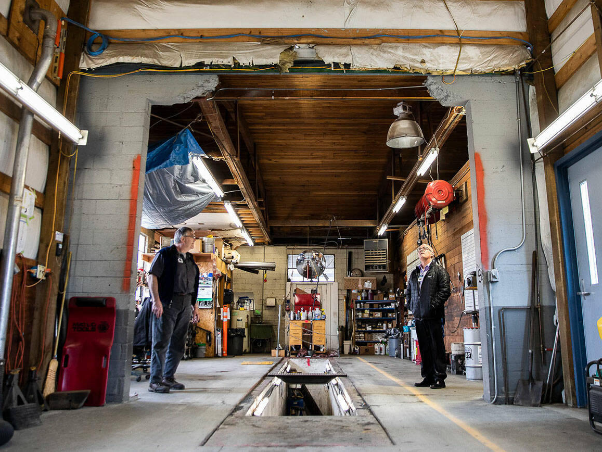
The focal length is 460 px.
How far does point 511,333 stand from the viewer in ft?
14.1

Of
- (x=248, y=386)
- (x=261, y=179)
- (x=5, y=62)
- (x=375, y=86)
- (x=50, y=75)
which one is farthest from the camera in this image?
(x=261, y=179)

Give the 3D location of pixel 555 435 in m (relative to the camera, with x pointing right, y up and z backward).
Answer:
(1.62, -1.33, -2.94)

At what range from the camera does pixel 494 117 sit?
188 inches

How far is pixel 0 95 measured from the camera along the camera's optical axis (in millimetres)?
3581

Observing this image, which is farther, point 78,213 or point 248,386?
point 248,386

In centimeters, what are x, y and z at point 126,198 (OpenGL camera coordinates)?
(-171, 27, -451)

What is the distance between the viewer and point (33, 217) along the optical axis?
405 centimetres

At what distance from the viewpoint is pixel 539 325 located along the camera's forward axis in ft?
14.1

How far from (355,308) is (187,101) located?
11.1m

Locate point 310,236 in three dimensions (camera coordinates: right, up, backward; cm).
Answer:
(33, -33, -1518)

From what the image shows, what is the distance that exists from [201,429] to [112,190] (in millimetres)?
2545

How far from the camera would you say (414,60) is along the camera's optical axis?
4.81 meters

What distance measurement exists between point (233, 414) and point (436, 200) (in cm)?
515

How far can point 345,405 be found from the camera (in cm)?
436

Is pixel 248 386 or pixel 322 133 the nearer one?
pixel 248 386

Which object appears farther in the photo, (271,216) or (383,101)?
(271,216)

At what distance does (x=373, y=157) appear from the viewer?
10.5 metres

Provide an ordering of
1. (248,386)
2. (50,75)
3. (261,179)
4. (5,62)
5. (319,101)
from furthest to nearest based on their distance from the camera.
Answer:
(261,179), (319,101), (248,386), (50,75), (5,62)

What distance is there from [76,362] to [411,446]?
292cm

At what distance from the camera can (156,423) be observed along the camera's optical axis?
128 inches

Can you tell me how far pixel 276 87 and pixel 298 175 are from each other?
4.88 meters

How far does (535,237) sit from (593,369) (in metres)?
1.26
